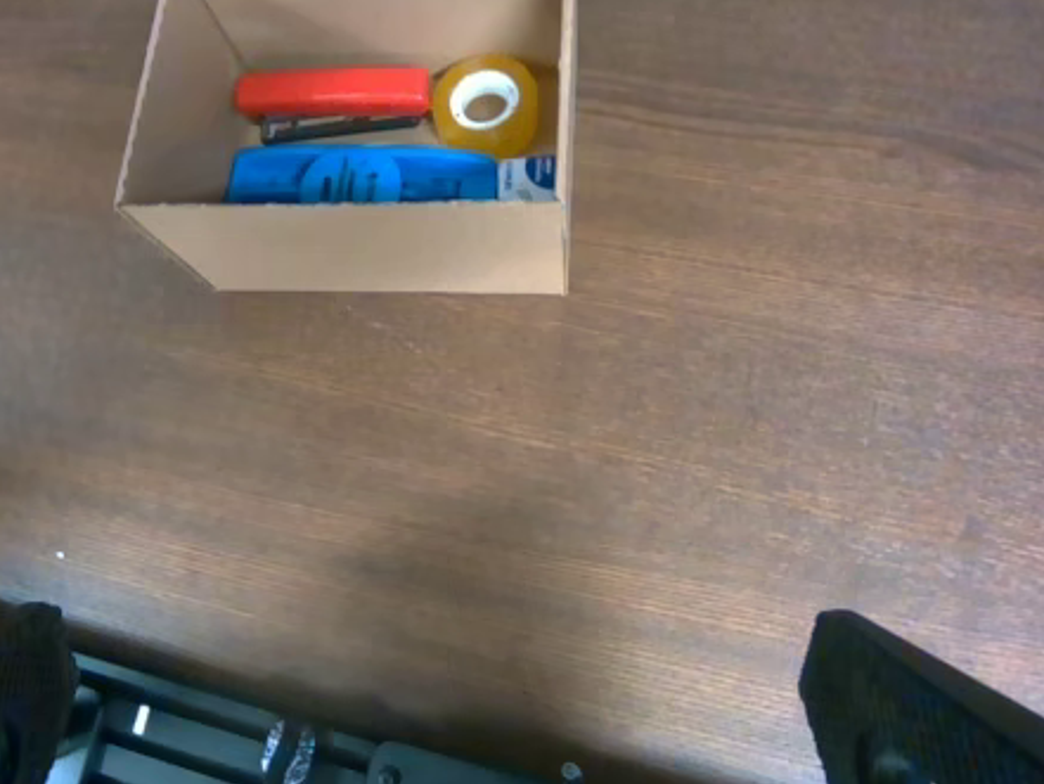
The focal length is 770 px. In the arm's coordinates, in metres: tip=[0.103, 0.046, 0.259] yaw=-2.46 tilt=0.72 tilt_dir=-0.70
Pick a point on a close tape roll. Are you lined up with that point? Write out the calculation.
Close tape roll: pixel (491, 76)
Going straight down, the gripper lands at: (537, 595)
Error right in the image ~ -0.017 m
Error up in the image ~ 0.266 m
Image right, in the arm's axes = (cos(yaw), sin(yaw)) = (cos(-2.46), sin(-2.46)) = (-0.777, -0.630)
Image up, in the arm's axes = (-sin(yaw), cos(yaw)) = (0.630, -0.777)
Move = error right * image right + error up * image up = -0.017 * (-0.777, -0.630) + 0.266 * (0.630, -0.777) = (0.181, -0.196) m
New position = tip + move = (0.103, 0.046) + (0.181, -0.196) = (0.284, -0.150) m
Distance to move = sqrt(0.181**2 + (-0.196)**2) = 0.267 m
Lined up (within 0.02 m)? 0.267 >= 0.02, so no
